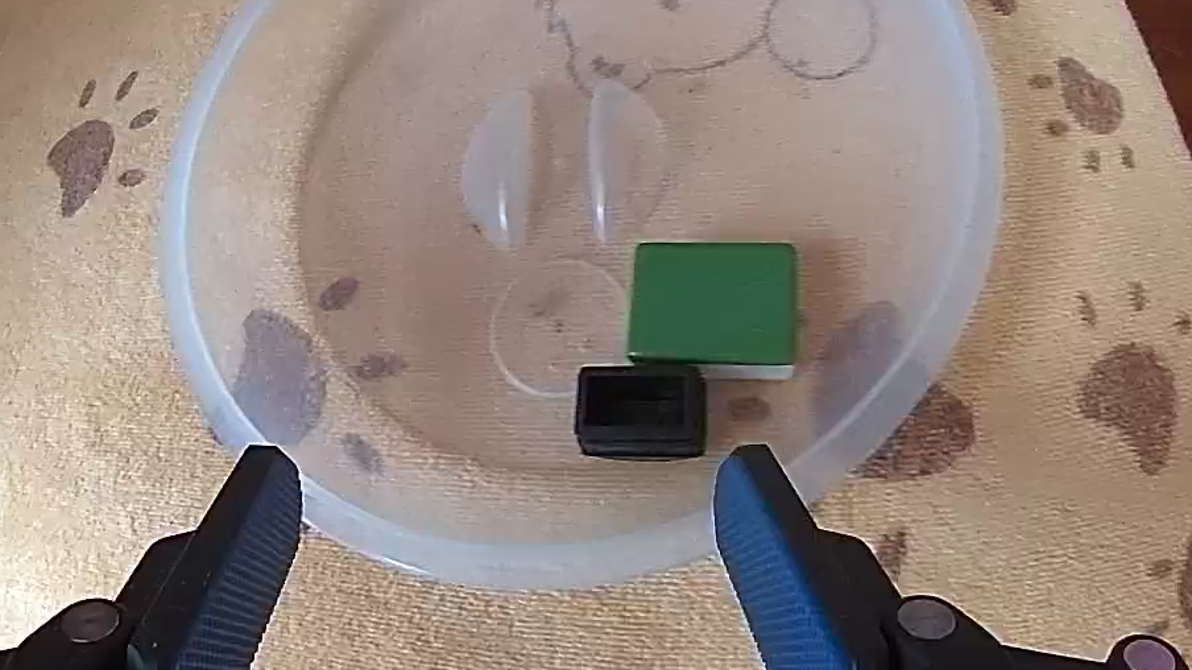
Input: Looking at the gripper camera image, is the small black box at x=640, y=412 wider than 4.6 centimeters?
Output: no
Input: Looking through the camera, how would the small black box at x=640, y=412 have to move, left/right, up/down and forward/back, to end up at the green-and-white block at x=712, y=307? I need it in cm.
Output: 1.7 centimeters to the right, then 2.3 centimeters up, then 0.5 centimeters forward
